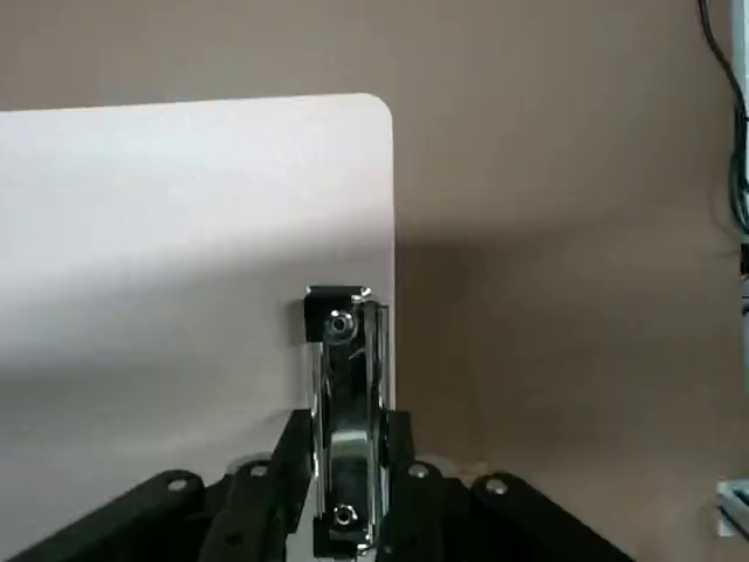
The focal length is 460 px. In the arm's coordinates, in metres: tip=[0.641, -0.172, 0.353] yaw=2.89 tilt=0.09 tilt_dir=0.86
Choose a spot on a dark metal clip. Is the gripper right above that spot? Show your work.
Dark metal clip: at (342, 405)
Where the gripper would land: (352, 434)
Error right in the image: about -0.002 m
Error up in the image: about 0.013 m
Image right, in the arm's axes = (cos(yaw), sin(yaw)) = (cos(2.89), sin(2.89)) = (-0.969, 0.249)
Image up, in the arm's axes = (-sin(yaw), cos(yaw)) = (-0.249, -0.969)
Move = error right * image right + error up * image up = -0.002 * (-0.969, 0.249) + 0.013 * (-0.249, -0.969) = (-0.001, -0.013) m
Goal = tip + move = (0.641, -0.172) + (-0.001, -0.013) = (0.640, -0.185) m
Length of the move = sqrt((-0.001)^2 + (-0.013)^2) = 0.013 m
Lined up (within 0.02 m)? 0.013 < 0.02, so yes
